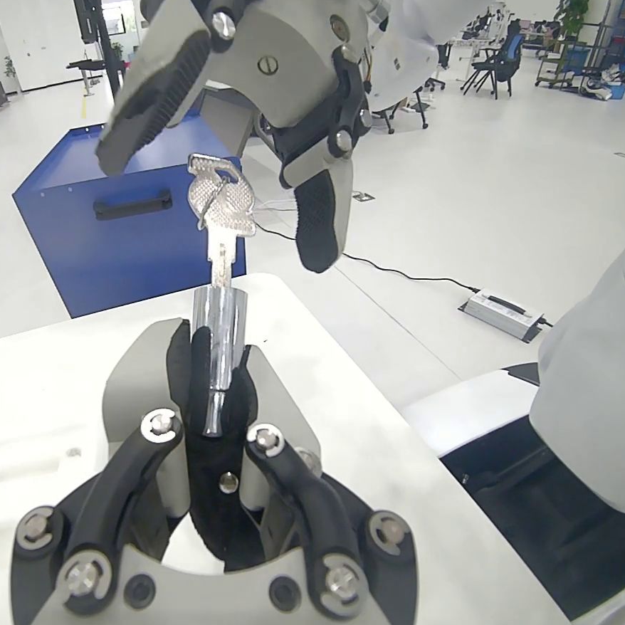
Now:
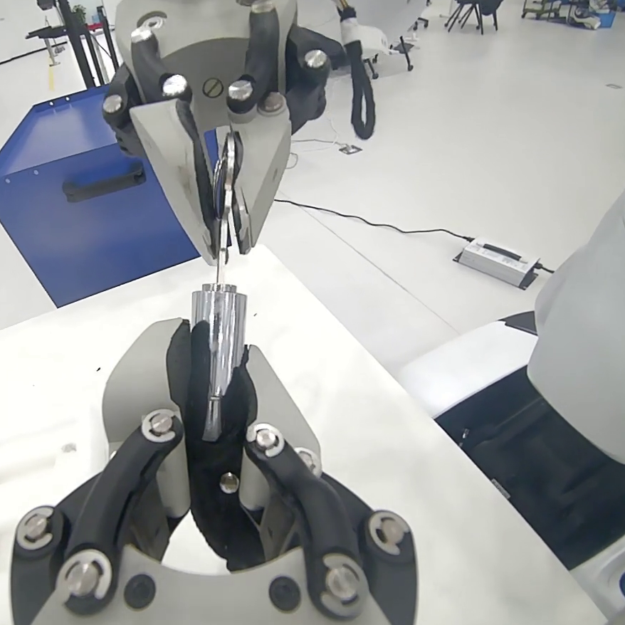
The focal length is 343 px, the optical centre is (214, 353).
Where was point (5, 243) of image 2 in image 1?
[23, 255]
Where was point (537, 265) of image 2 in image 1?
[541, 320]
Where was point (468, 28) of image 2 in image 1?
[482, 92]
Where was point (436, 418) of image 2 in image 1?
[439, 457]
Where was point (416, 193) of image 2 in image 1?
[424, 242]
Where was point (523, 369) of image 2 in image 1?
[525, 418]
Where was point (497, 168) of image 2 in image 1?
[505, 225]
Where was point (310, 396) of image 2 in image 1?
[316, 424]
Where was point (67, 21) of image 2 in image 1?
[106, 56]
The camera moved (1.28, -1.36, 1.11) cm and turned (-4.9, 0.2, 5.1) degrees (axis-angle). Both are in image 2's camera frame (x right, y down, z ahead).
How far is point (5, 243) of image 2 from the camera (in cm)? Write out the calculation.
Match in image 1: (23, 255)
Lens distortion: small
With the camera's turn undone = (23, 255) rotated by (4.9, -0.2, -5.1) degrees = (7, 240)
Disparity in y = 240 - 243 = -3 px, too small to triangulate
Depth ~ 219.4 cm
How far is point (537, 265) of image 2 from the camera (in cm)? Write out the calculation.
Match in image 1: (541, 320)
Lens distortion: too large to triangulate
Depth ~ 128.5 cm
